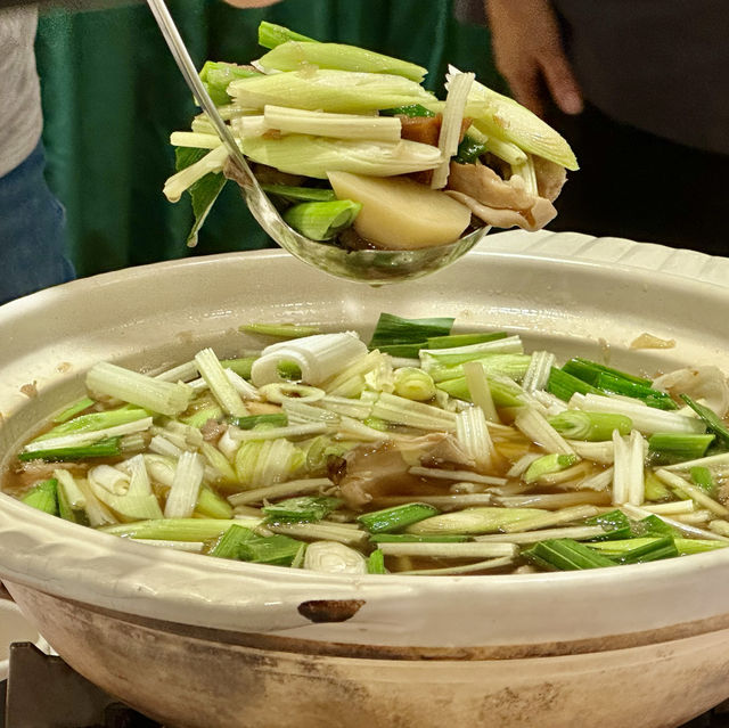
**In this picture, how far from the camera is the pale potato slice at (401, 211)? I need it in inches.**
Roughly 23.6 in.

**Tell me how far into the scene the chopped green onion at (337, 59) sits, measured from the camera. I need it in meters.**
0.637 m, roughly.

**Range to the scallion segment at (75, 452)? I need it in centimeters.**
Estimated at 71.6 cm.

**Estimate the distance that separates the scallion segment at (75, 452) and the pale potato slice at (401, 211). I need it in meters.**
Close to 0.218 m.

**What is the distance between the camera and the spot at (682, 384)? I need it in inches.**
Its depth is about 31.1 in.

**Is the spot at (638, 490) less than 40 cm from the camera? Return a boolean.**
False

